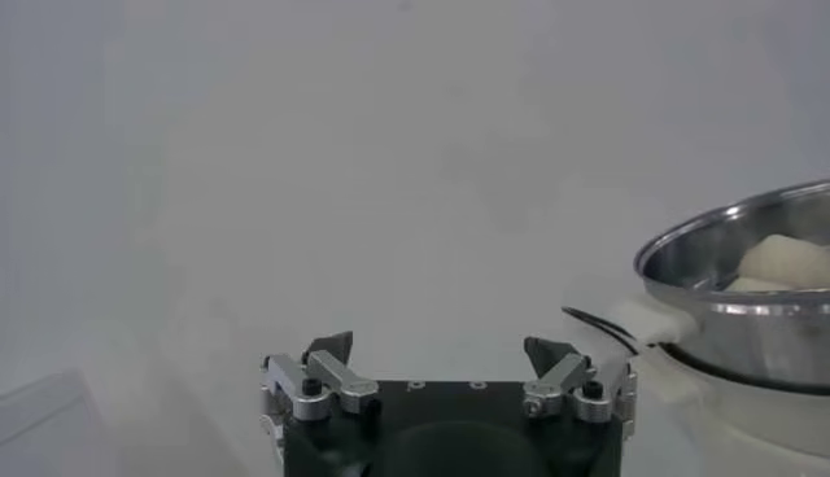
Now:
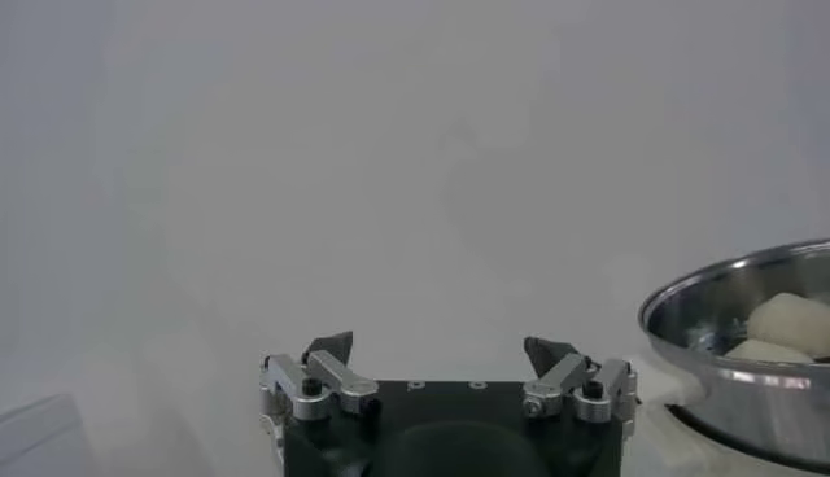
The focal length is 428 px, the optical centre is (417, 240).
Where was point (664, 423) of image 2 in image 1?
[661, 364]
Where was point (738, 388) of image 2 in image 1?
[730, 320]
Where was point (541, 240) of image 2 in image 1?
[536, 199]
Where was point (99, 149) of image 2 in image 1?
[86, 125]
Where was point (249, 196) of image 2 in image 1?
[242, 166]
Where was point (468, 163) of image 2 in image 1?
[461, 125]
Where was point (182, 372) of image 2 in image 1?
[185, 345]
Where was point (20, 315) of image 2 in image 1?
[19, 296]
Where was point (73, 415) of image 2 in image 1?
[81, 389]
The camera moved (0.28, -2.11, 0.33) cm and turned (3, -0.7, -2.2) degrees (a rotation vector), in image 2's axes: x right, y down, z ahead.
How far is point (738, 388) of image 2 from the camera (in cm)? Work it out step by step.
In image 1: (730, 320)
Lens distortion: small
Without the rotation = (730, 320) rotated by (-3, 0.7, 2.2) degrees = (738, 357)
Shift in y = 357 - 388 = -31 px
Pixels from centre = 357 - 240 = 117 px
Depth = (focal length * move down - pixels from centre * move ahead) / shift = (428 * (-2.11) - 117 * 0.33) / (-31) = (-903.08 - 38.61) / (-31) = -941.69 / (-31) = 30.4 cm
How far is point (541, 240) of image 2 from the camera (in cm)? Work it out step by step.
In image 1: (536, 199)
Lens distortion: small
Without the rotation = (536, 199) rotated by (-3, 0.7, 2.2) degrees = (542, 226)
Shift in y = 226 - 240 = -14 px
Pixels from centre = 226 - 240 = -14 px
Depth = (focal length * move down - pixels from centre * move ahead) / shift = (428 * (-2.11) - (-14) * 0.33) / (-14) = (-903.08 - (-4.62)) / (-14) = -898.46 / (-14) = 64.2 cm
